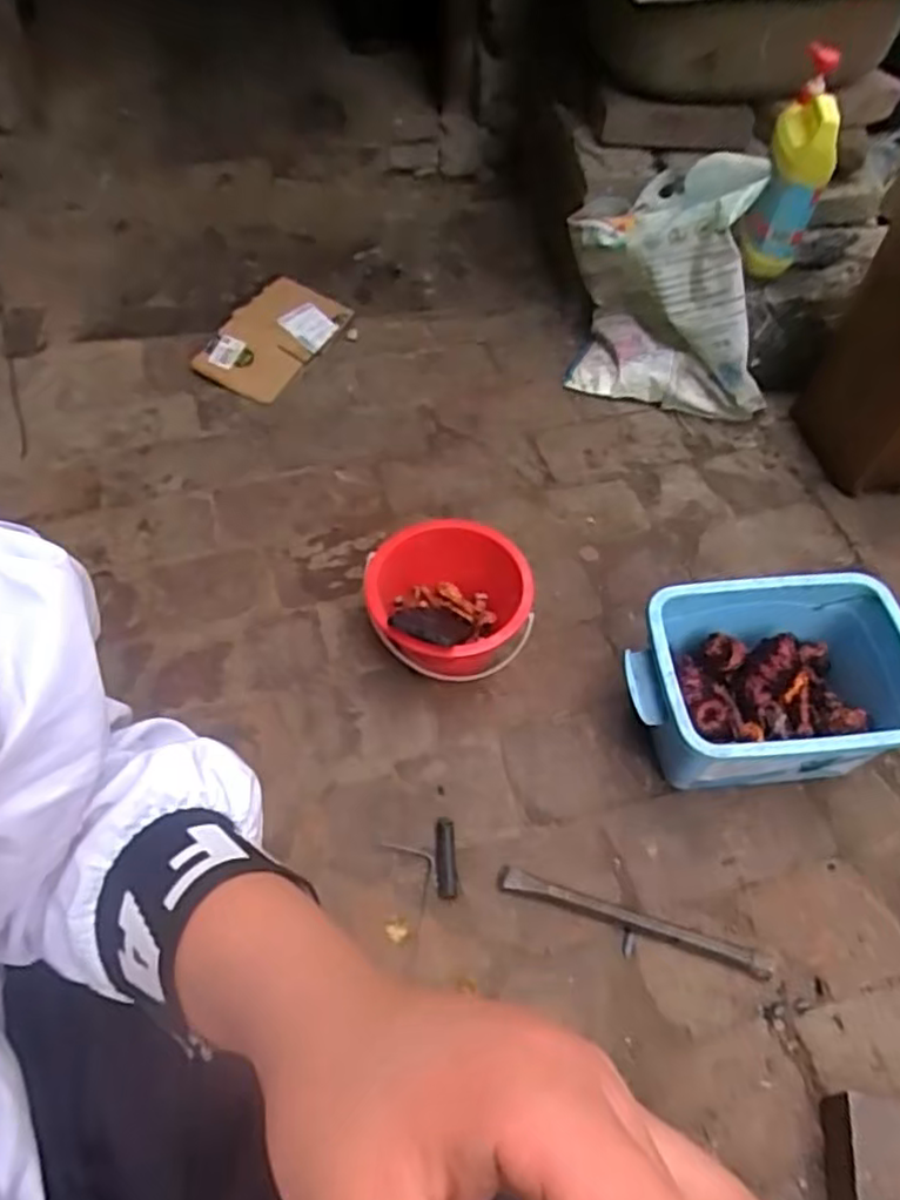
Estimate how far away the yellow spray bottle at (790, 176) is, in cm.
105.1
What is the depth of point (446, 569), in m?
0.86
